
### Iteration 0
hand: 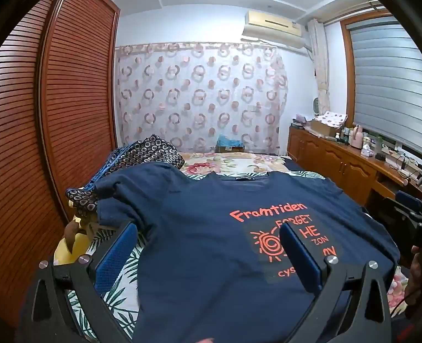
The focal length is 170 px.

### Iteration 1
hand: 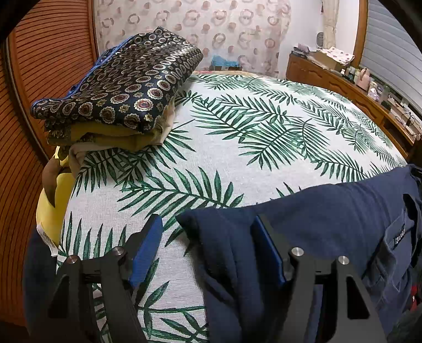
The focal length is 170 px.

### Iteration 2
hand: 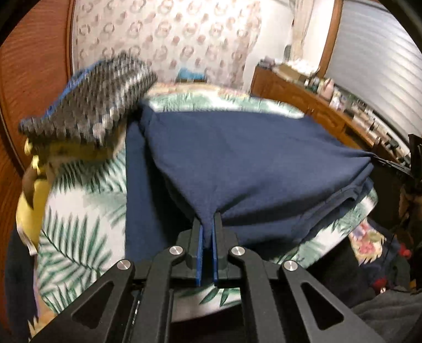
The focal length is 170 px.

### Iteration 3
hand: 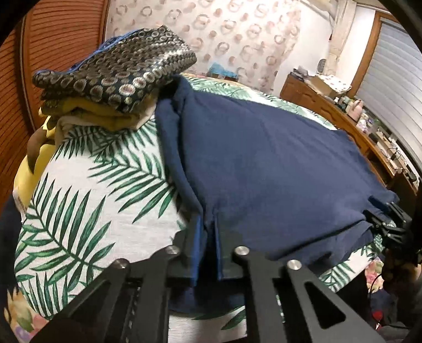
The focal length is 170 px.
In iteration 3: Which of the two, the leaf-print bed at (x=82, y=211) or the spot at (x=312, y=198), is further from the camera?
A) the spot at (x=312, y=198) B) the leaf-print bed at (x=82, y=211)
A)
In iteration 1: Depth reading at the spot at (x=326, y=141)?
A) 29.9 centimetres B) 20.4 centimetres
B)
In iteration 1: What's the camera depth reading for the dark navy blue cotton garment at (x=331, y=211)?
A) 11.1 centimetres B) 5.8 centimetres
A)
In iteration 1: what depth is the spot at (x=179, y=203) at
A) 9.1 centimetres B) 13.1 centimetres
B)
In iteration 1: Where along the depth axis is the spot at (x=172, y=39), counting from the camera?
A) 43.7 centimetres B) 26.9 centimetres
B)
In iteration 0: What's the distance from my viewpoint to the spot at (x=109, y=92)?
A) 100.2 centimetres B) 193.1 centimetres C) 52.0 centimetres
A)
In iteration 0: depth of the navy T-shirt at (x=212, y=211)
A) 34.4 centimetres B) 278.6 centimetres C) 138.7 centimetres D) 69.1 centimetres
A)
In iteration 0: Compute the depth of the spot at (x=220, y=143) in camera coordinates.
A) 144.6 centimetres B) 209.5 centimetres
B)
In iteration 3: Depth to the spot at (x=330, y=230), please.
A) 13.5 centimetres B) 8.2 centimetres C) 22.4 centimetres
A)
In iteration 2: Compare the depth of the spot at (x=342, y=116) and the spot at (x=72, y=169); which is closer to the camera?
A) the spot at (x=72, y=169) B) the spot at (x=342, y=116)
A)
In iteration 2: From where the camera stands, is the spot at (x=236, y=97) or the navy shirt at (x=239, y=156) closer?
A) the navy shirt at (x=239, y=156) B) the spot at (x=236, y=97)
A)
